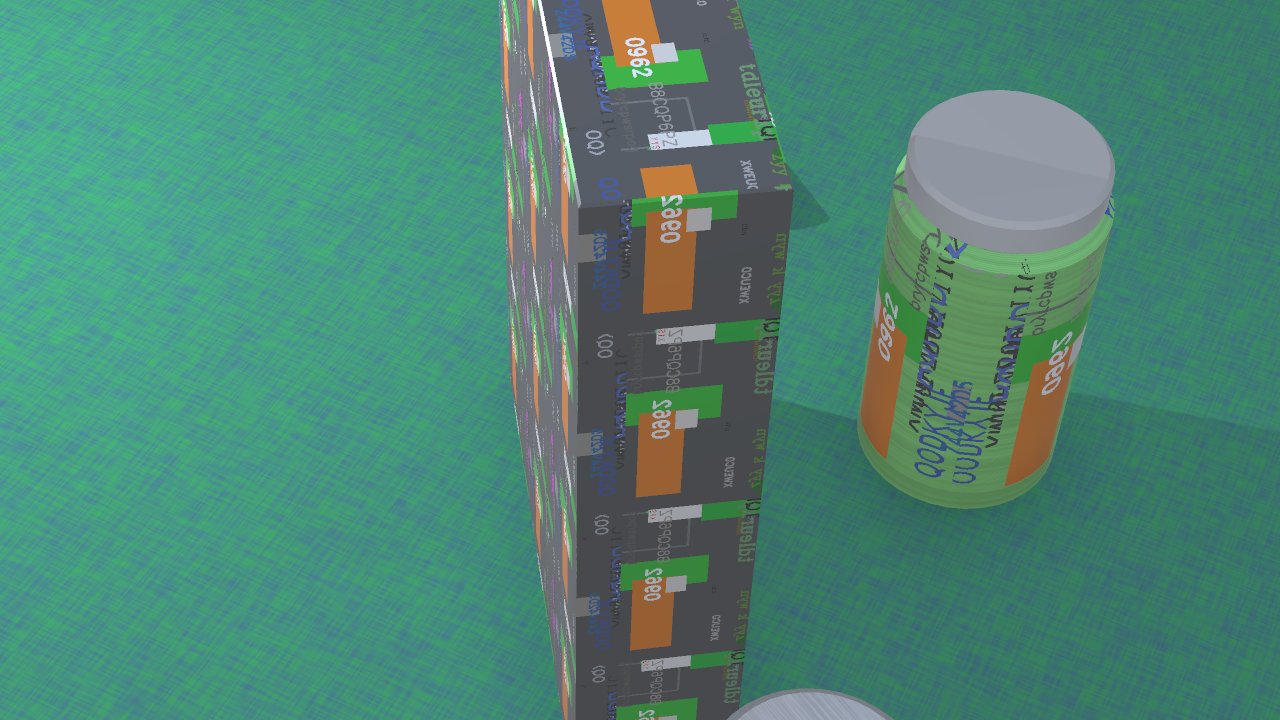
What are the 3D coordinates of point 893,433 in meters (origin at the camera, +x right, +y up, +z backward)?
(0.095, -0.028, -0.811)

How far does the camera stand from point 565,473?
2.121 ft

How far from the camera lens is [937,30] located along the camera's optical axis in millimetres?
1028

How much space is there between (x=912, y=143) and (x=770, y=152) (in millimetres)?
208

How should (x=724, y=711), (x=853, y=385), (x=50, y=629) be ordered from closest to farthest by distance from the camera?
(x=724, y=711)
(x=50, y=629)
(x=853, y=385)

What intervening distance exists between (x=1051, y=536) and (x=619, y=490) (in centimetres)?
26.4

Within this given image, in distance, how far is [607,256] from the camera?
0.546 m

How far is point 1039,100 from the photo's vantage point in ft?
2.493

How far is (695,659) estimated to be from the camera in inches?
26.99

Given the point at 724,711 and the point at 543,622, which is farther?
the point at 543,622

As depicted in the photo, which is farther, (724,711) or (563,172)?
(724,711)

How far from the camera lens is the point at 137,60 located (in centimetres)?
99.8

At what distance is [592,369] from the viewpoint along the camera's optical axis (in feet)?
1.892

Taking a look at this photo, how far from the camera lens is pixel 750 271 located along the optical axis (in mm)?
558

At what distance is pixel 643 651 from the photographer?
678mm

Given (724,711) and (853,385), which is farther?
(853,385)

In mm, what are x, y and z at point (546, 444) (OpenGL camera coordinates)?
(-31, -28, -710)

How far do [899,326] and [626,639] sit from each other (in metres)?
0.173

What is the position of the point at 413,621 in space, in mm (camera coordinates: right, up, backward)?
(-83, -96, -788)

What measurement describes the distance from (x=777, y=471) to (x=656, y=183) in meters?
0.319

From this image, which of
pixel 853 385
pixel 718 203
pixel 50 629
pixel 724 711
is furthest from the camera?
pixel 853 385

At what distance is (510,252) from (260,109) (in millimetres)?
233

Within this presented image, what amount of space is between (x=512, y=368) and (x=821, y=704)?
0.265m
